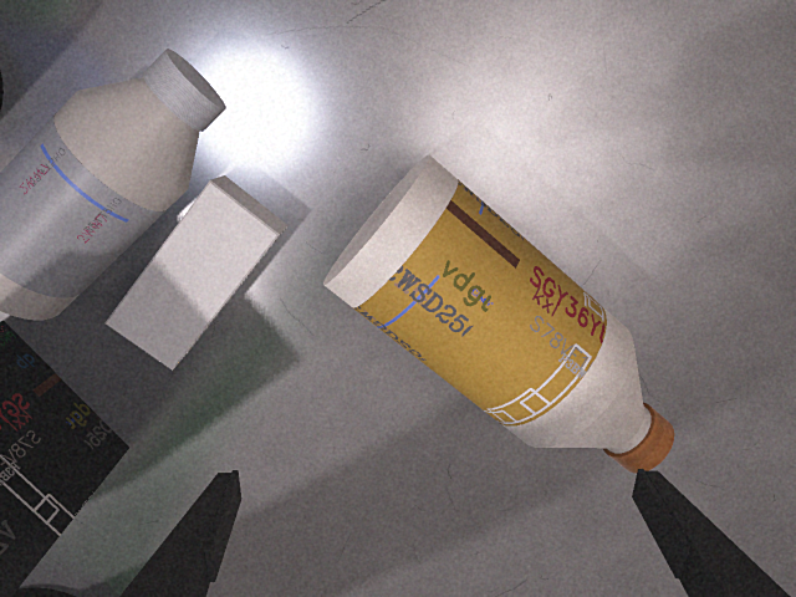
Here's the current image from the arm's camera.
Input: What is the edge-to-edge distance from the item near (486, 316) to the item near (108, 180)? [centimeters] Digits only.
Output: 6.8
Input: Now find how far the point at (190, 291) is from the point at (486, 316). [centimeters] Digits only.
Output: 13.2
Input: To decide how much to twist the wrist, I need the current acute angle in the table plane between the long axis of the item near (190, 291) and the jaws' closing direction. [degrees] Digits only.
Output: 50
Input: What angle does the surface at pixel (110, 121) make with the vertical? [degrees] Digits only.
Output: 57
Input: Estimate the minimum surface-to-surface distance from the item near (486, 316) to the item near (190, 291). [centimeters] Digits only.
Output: 2.7
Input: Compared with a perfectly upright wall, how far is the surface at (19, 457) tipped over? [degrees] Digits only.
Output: 0
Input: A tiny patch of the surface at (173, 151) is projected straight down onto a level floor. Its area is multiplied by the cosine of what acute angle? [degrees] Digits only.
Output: 57
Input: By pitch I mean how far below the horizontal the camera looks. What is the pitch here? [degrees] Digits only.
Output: 73
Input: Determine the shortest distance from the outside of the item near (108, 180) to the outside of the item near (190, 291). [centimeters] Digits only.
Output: 0.5
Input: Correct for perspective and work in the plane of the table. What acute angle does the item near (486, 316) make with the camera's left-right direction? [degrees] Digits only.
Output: 40
